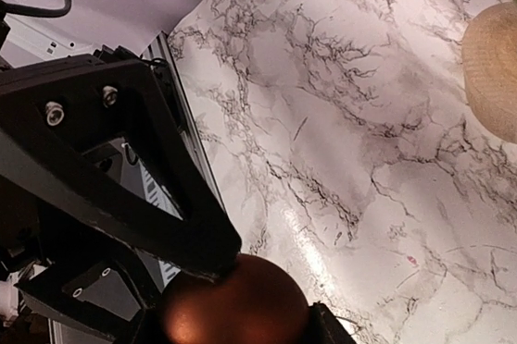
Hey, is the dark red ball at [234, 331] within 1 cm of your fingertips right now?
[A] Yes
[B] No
B
